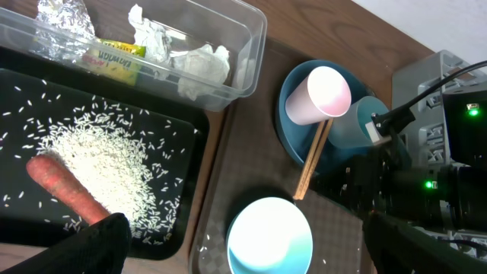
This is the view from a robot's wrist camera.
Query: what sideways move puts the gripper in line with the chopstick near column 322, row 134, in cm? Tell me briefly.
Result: Close to 12.0 cm to the right.
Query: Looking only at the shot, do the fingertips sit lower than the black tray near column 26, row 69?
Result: Yes.
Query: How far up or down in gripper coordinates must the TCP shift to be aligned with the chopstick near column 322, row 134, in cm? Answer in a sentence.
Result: The TCP, moving up or down in the end effector's frame to center on the chopstick near column 322, row 134, needs to go 9.3 cm down.
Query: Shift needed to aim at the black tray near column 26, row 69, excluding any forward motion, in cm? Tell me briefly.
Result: Roughly 26.3 cm to the left and 1.6 cm up.
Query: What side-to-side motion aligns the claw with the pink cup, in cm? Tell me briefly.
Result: Should be 10.5 cm to the right.
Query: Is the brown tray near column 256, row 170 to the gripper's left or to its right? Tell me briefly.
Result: Going by the photo, right.
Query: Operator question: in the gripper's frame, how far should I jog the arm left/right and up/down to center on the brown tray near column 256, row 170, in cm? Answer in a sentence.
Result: The sideways and vertical offset from the gripper's axis to the brown tray near column 256, row 170 is 1.7 cm to the right and 13.9 cm down.
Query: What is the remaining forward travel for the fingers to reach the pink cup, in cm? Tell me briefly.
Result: Something like 26.9 cm.
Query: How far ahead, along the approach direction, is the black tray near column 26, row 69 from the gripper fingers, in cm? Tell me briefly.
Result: 22.8 cm along the approach axis.
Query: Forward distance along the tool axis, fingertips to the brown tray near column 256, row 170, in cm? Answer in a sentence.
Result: I'd say 24.7 cm.
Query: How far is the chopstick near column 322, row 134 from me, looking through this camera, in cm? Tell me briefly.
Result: Around 38.6 cm.
